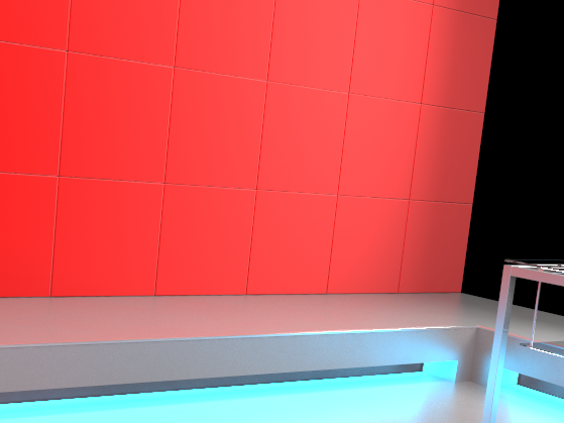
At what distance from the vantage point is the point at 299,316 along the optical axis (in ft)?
12.5

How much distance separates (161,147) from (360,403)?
4.51 ft

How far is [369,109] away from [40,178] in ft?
5.85

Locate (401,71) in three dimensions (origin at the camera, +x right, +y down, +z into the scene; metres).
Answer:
(0.60, -0.71, 4.69)

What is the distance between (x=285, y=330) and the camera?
3.44m

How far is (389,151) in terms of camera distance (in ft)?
15.4

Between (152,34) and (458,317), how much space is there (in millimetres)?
1891

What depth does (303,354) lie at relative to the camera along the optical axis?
3435mm

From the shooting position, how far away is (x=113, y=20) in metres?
3.68

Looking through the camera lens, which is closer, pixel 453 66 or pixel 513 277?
pixel 513 277

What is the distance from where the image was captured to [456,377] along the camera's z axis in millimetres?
3987

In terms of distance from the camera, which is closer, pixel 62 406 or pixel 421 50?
pixel 62 406

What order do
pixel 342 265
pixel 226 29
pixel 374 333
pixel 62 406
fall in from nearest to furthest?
1. pixel 62 406
2. pixel 374 333
3. pixel 226 29
4. pixel 342 265

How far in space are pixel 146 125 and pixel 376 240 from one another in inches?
58.5

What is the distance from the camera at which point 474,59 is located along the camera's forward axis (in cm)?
500

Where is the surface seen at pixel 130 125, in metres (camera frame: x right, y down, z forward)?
(-0.64, -0.36, 3.77)

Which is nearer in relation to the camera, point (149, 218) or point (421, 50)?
point (149, 218)

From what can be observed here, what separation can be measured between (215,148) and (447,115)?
4.87ft

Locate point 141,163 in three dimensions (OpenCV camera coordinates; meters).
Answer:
(-0.60, -0.21, 3.82)

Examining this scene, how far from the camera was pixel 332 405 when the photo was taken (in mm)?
3373

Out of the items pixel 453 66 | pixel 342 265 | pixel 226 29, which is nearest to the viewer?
pixel 226 29

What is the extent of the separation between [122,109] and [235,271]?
95cm

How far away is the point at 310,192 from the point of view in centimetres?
441
